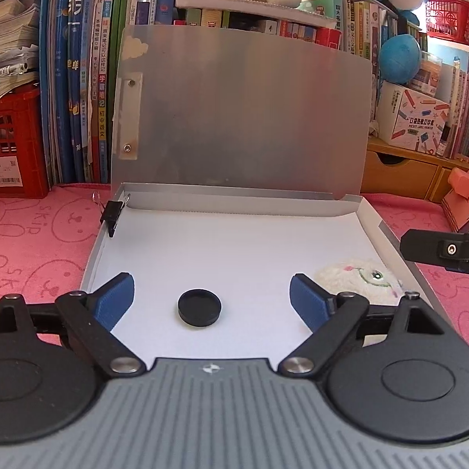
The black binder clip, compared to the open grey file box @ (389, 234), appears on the left side in the image.
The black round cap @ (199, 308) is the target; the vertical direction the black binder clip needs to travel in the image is down.
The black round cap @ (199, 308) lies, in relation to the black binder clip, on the right side of it in the image.
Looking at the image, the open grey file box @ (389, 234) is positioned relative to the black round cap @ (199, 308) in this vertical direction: up.
